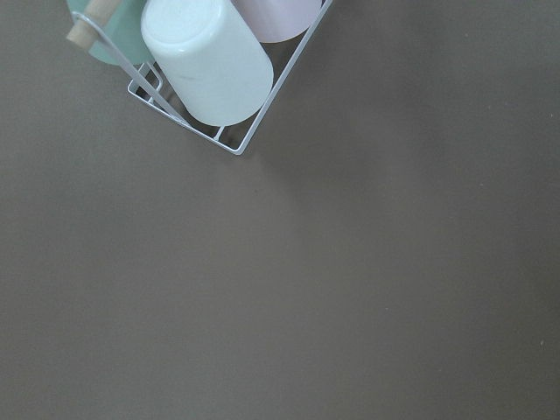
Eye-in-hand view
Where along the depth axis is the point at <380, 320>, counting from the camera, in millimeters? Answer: ~366 millimeters
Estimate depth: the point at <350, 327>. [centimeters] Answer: ~36.8 centimeters
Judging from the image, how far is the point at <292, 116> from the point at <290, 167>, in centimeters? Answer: ~5.1 centimeters
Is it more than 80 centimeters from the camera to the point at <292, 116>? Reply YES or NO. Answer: NO
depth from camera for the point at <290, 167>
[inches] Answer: ~15.4 inches
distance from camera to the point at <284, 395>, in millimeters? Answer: ~367 millimeters
